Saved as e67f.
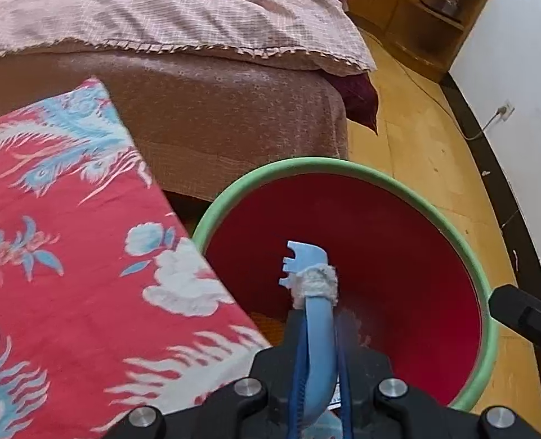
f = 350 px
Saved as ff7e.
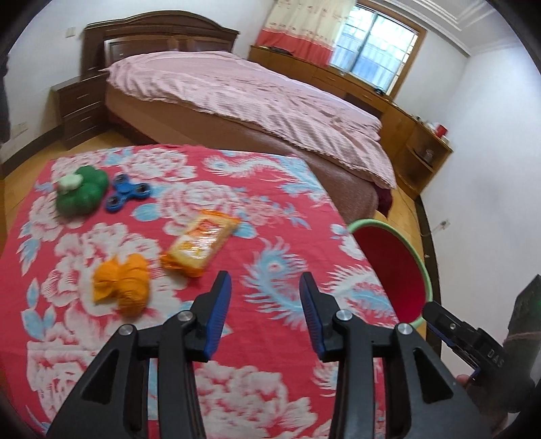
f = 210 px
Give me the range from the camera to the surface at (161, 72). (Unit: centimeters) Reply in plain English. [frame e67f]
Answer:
56.9 cm from the camera.
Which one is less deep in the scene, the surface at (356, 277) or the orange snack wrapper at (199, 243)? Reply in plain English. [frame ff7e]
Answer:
Pretty sure it's the orange snack wrapper at (199, 243).
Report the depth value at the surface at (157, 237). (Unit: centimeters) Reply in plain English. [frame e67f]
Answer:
Roughly 20.3 cm.
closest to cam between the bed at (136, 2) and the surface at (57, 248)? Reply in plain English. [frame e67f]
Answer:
The nearer one is the surface at (57, 248).
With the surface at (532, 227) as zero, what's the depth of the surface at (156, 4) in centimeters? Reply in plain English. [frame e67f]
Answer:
Estimated -40.7 cm.
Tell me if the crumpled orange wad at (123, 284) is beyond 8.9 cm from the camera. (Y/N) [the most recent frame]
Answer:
Y
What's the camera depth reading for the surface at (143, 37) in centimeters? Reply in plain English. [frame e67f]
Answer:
The camera is 56.5 cm from the surface at (143, 37).
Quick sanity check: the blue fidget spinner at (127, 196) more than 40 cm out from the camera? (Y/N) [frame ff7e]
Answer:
N
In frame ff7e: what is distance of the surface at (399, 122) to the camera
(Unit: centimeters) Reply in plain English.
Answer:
I'd estimate 209.7 cm.
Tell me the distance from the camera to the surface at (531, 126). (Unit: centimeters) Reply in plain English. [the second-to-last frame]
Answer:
107.5 cm.
